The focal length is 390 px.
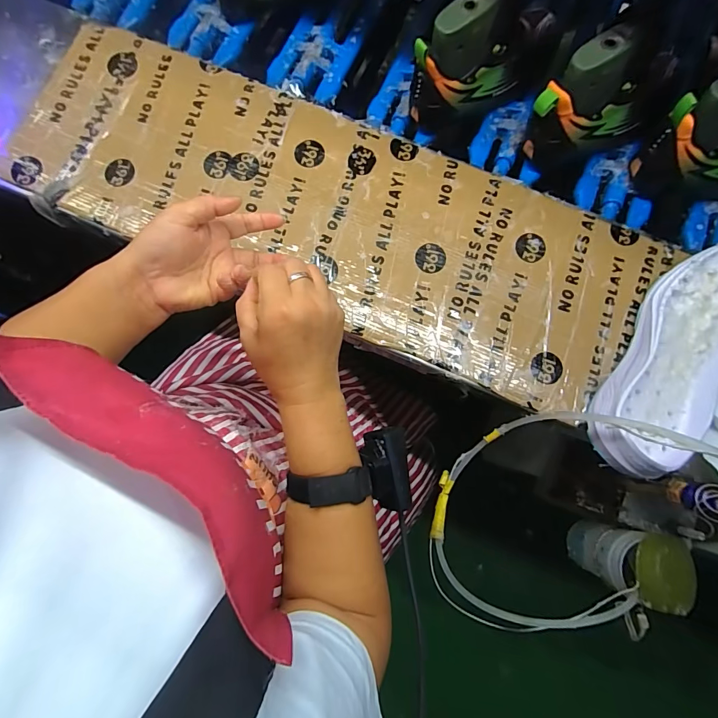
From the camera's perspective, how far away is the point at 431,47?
40.4 centimetres

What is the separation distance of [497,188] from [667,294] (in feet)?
0.687

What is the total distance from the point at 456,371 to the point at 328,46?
470 mm

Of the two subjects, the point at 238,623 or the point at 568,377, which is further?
the point at 568,377

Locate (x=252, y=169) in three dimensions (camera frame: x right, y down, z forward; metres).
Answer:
(-0.122, -0.217, 0.451)

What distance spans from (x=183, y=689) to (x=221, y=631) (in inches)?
0.88

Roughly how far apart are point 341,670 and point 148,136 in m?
0.550

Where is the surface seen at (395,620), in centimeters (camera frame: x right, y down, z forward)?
(10.1, 73.3, 107.9)

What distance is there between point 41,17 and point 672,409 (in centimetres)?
85.2

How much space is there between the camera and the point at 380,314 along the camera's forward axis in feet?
1.369

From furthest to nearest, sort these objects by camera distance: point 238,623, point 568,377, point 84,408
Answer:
point 568,377 → point 84,408 → point 238,623

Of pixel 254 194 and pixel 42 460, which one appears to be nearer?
pixel 42 460

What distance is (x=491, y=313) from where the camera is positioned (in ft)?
1.385

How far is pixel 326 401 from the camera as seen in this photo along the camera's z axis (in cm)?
30.4

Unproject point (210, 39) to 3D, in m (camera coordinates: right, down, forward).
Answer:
(-0.199, -0.428, 0.530)

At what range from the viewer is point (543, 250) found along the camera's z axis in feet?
1.434

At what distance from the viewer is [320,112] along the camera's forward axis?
0.468 metres

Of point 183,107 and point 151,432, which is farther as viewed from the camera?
point 183,107

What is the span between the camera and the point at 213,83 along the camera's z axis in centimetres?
47.1

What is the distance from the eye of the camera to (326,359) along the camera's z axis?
0.304 meters

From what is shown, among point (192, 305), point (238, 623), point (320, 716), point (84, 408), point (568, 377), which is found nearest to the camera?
point (238, 623)

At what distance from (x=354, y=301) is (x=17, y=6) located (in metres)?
0.572

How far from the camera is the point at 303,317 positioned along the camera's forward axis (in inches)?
10.91
